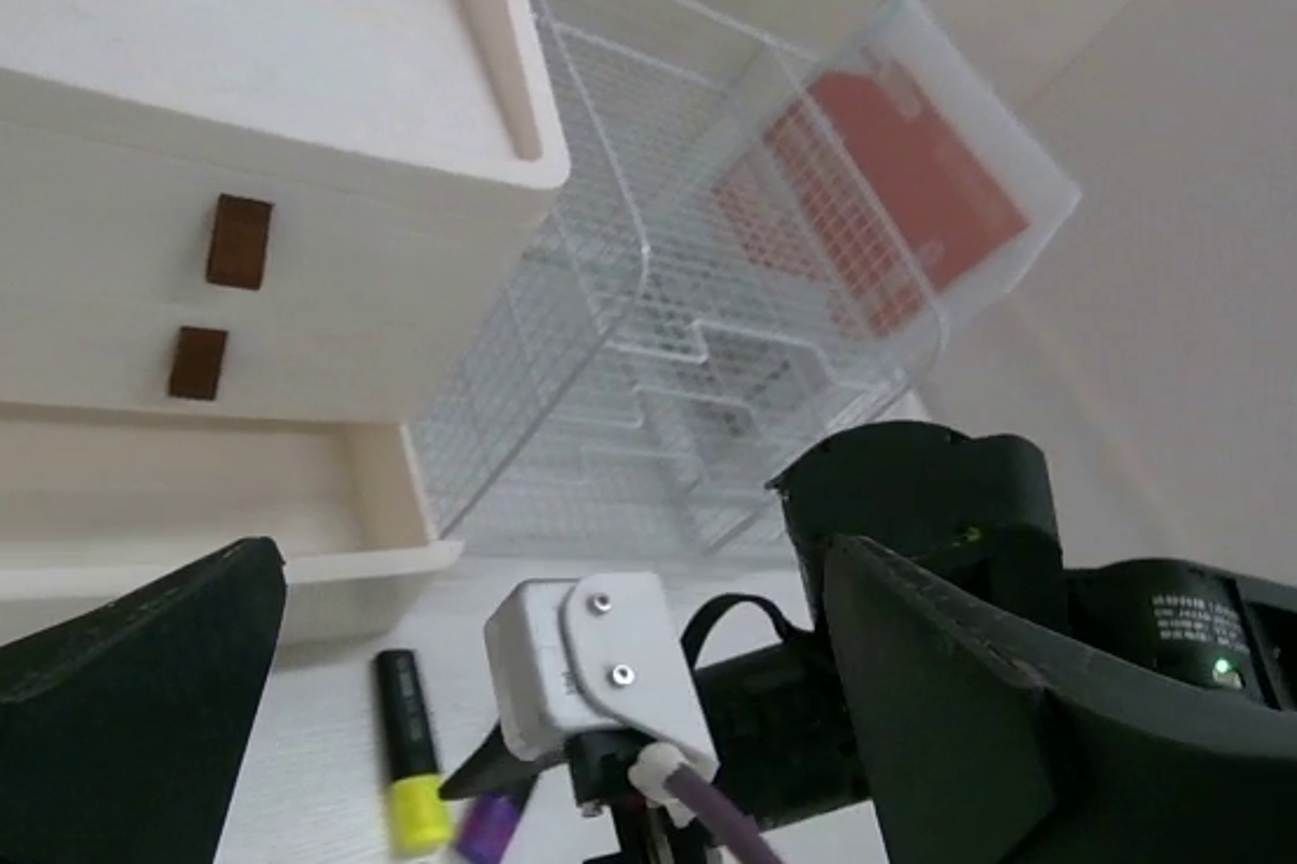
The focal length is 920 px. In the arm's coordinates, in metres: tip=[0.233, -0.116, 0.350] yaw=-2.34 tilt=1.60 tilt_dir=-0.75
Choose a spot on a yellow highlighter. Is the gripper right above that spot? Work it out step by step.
Yellow highlighter: pixel (417, 811)
Where the gripper would land: (391, 726)
Offset right in the picture: about 0.095 m
Offset up in the picture: about 0.079 m, after correcting for the viewing angle (in raw pixels, the point is below the landing spot)
Picture right, in the arm's axes = (cos(yaw), sin(yaw)) = (cos(-2.34), sin(-2.34)) = (-0.696, -0.718)
Picture up, in the arm's axes = (-sin(yaw), cos(yaw)) = (0.718, -0.696)
Move = offset right * picture right + offset up * picture up = 0.095 * (-0.696, -0.718) + 0.079 * (0.718, -0.696) = (-0.009, -0.123) m
New position = tip + move = (0.233, -0.116) + (-0.009, -0.123) = (0.224, -0.239) m
Distance to move = sqrt((-0.009)^2 + (-0.123)^2) = 0.123 m
Lined up (within 0.02 m)? 0.123 >= 0.02, so no
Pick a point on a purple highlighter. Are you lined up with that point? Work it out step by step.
Purple highlighter: pixel (490, 827)
Where the gripper would land: (391, 726)
Offset right in the picture: about 0.134 m
Offset up in the picture: about 0.077 m, after correcting for the viewing angle (in raw pixels, the point is below the landing spot)
Picture right, in the arm's axes = (cos(yaw), sin(yaw)) = (cos(-2.34), sin(-2.34)) = (-0.696, -0.718)
Picture up, in the arm's axes = (-sin(yaw), cos(yaw)) = (0.718, -0.696)
Move = offset right * picture right + offset up * picture up = 0.134 * (-0.696, -0.718) + 0.077 * (0.718, -0.696) = (-0.038, -0.150) m
New position = tip + move = (0.233, -0.116) + (-0.038, -0.150) = (0.195, -0.266) m
Distance to move = sqrt((-0.038)^2 + (-0.150)^2) = 0.155 m
Lined up (within 0.02 m)? 0.155 >= 0.02, so no
